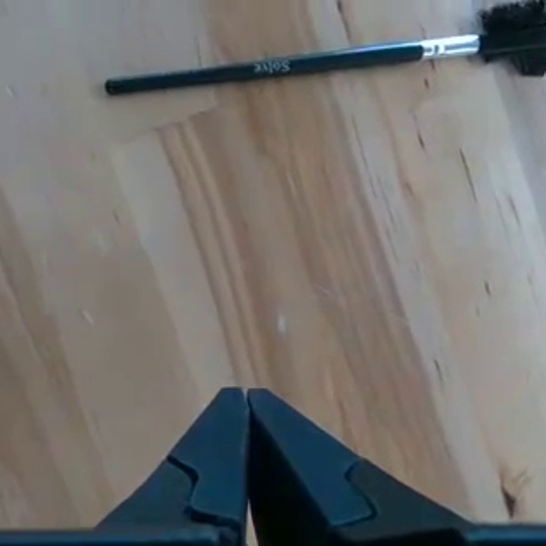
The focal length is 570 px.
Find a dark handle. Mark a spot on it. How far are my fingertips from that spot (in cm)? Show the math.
Where the fingertips would meet: at (254, 410), depth ≈ 10.9 cm
Dark handle: at (390, 52), depth ≈ 18.6 cm
Ahead = object depth - fingertip depth = 18.6 - 10.9 = 7.7 cm
Right of the fingertips ≈ 5.3 cm
Down from the fingertips ≈ -10.5 cm
Distance = √(ahead² + right² + down²) = √(7.7² + 5.3² + (-10.5)²) = 14.1 cm
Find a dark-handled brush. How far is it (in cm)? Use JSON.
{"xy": [513, 40], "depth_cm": 19.0}
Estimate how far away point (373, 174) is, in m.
0.190
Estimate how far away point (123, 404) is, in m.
0.183
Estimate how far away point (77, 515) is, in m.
0.183
